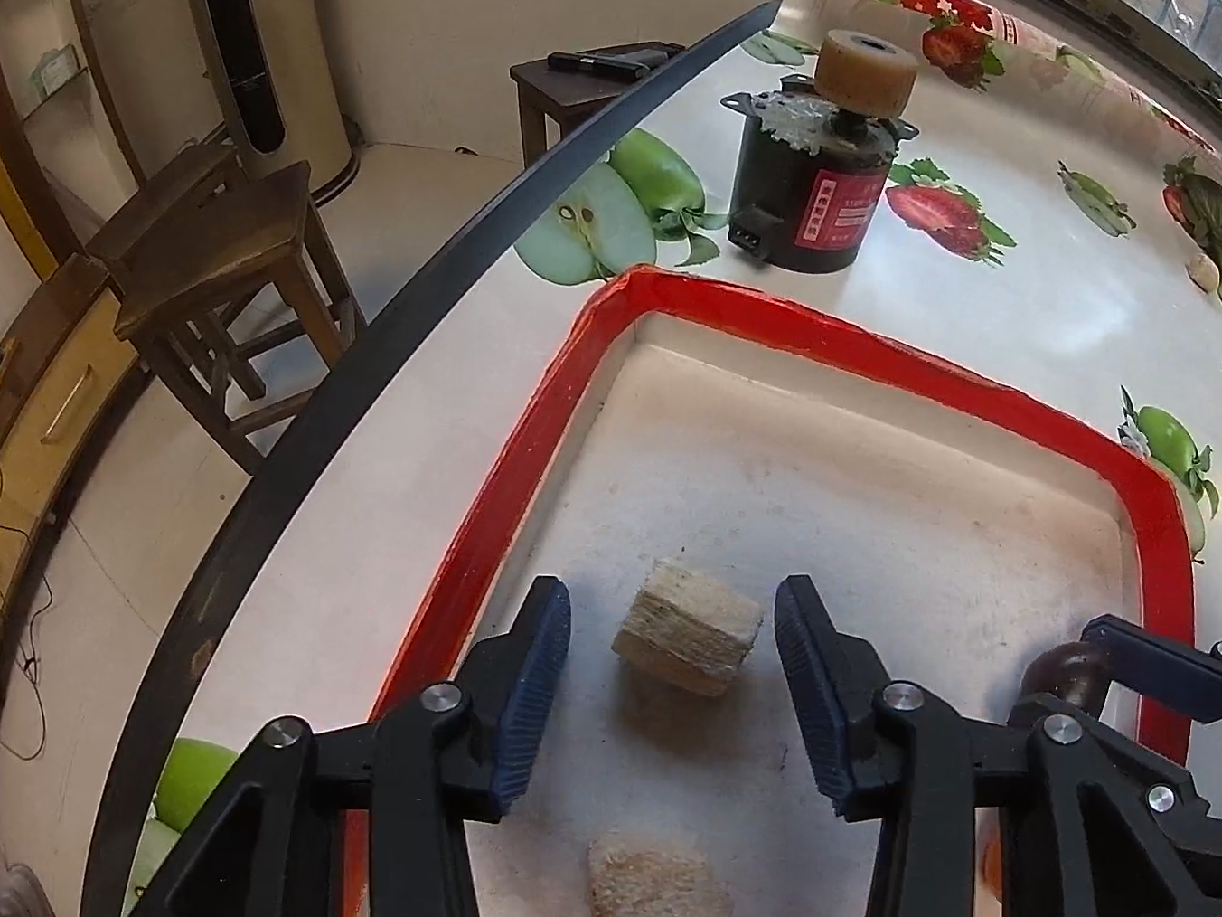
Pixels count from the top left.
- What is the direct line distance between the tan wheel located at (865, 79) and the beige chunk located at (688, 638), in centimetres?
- ~17.1 cm
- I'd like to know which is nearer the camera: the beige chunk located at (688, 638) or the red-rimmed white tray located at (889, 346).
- The beige chunk
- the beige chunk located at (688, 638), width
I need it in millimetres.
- ~26 mm
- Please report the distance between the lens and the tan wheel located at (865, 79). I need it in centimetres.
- ~14.3 cm
